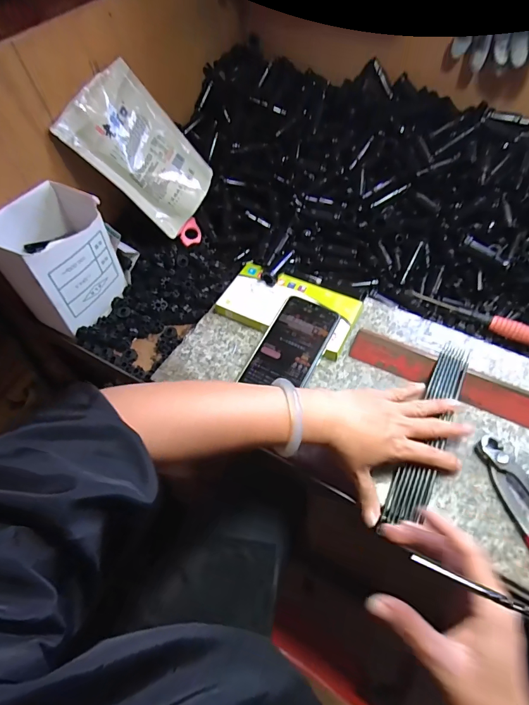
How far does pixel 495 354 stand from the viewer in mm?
486

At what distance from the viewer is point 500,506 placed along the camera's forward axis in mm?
386

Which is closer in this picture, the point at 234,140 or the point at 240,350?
the point at 240,350

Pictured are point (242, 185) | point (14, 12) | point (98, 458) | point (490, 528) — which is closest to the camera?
point (98, 458)

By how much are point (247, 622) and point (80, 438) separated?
0.375 metres

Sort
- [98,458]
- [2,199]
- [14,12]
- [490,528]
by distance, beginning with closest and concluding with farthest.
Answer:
[98,458] → [490,528] → [2,199] → [14,12]

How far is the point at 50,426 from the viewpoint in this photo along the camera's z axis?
23.6 cm

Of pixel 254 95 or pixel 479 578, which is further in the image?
pixel 254 95

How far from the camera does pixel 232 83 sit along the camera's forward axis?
0.689 metres

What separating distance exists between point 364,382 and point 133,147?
44.7 centimetres

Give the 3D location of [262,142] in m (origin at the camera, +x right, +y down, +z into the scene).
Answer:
(-0.004, -0.360, 0.663)

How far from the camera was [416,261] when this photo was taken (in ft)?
1.868

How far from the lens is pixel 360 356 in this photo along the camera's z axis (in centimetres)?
49.0

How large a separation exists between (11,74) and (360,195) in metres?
0.449

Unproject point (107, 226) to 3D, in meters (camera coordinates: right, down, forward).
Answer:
(-0.211, -0.168, 0.518)

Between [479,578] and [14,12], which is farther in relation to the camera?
[14,12]

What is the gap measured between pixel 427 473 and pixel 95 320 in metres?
0.470

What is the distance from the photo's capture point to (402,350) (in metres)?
0.463

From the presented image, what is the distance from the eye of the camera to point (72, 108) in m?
0.483

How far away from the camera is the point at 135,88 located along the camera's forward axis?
530 mm

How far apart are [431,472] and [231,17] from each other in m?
0.823

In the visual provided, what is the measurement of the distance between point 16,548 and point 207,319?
1.245 ft

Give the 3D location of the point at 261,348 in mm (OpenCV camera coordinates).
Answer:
(-4, -5, 481)
